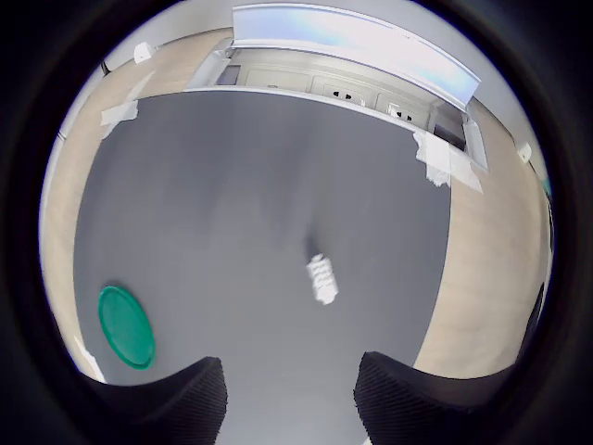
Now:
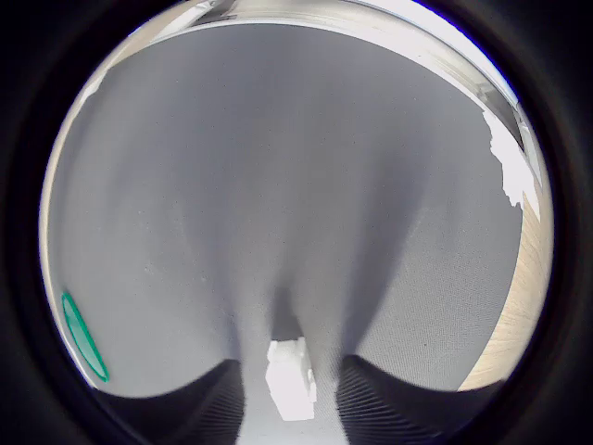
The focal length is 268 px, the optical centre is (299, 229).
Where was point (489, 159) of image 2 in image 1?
[413, 164]
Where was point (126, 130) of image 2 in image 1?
[204, 161]
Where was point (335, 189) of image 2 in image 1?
[329, 190]
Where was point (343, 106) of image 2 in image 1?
[328, 153]
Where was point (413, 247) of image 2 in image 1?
[367, 212]
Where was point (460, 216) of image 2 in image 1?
[391, 196]
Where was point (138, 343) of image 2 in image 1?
[217, 293]
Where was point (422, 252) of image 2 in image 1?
[372, 214]
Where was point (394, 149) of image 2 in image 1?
[353, 170]
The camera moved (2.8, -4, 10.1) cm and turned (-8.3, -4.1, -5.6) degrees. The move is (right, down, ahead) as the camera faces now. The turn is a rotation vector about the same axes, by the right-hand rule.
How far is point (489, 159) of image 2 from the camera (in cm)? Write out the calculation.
Same point in image 1: (413, 164)
Lens distortion: too large to triangulate
Depth by eye ~ 7.6 cm
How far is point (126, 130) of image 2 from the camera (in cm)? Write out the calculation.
Same point in image 1: (204, 161)
Lens distortion: too large to triangulate
Depth by eye ~ 8.2 cm
